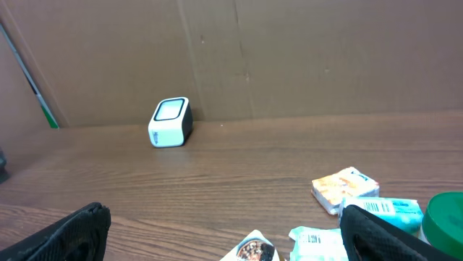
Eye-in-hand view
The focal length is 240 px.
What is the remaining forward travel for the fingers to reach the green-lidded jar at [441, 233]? Estimated 6 centimetres.
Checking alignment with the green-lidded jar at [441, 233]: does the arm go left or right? For the green-lidded jar at [441, 233], it's right.
